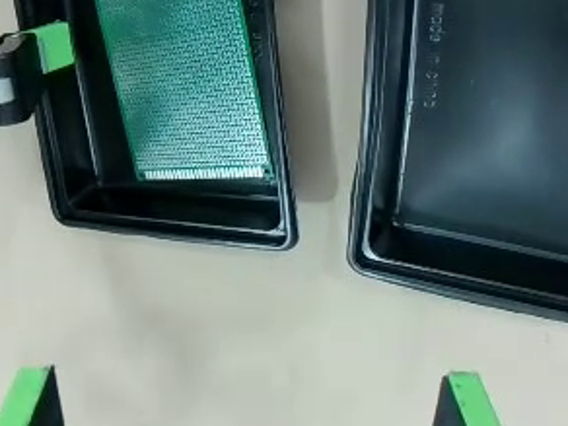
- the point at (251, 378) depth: 40 centimetres
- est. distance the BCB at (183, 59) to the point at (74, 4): 7 centimetres
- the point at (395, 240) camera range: 30 centimetres
